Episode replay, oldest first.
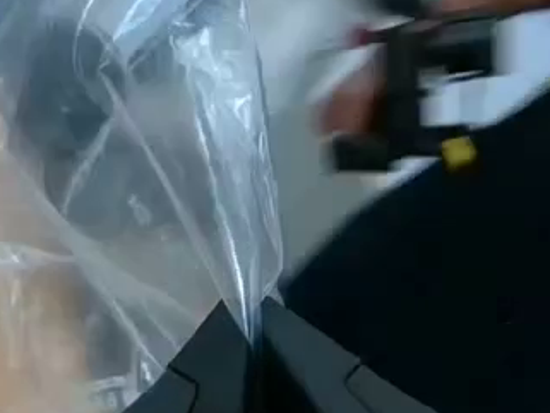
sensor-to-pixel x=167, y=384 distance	3 inches
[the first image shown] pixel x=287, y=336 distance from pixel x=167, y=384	1 inch
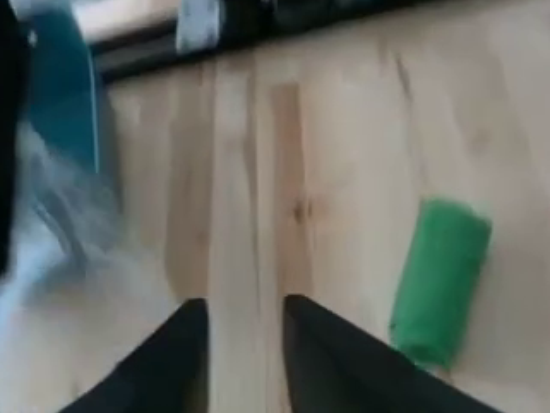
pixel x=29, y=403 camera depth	18 inches
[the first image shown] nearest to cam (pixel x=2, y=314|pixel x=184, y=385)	pixel x=184, y=385
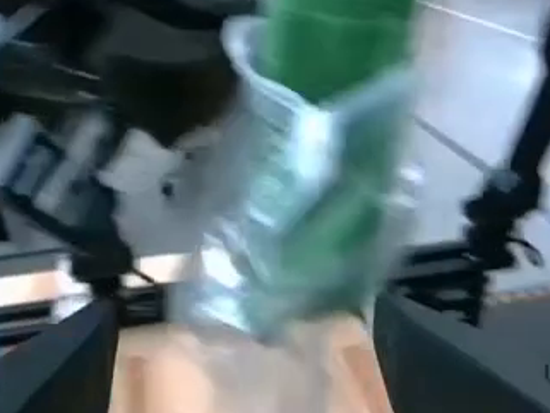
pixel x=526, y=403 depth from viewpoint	3 inches
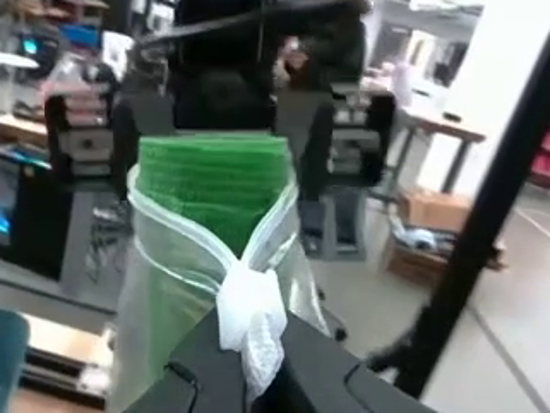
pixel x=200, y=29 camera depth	11 inches
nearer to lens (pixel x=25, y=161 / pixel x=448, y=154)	pixel x=25, y=161
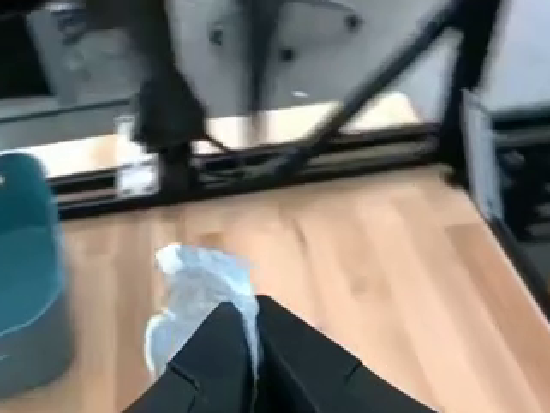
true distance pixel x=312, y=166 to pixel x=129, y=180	10 inches
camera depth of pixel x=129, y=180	30 inches
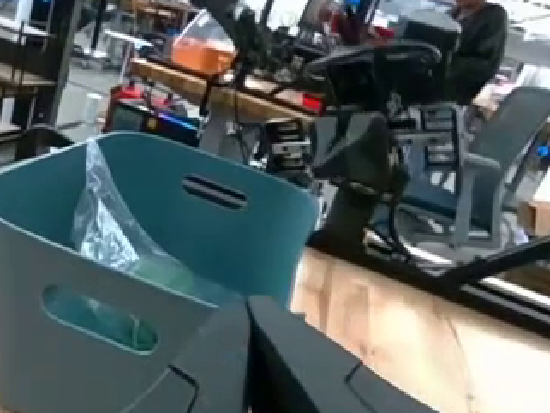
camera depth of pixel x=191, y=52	97 inches
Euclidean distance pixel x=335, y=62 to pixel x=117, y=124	91 inches
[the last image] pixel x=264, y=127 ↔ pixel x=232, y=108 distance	68 inches
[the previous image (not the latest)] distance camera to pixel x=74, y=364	23 inches
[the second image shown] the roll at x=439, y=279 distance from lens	15 inches
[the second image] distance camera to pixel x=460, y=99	20 inches
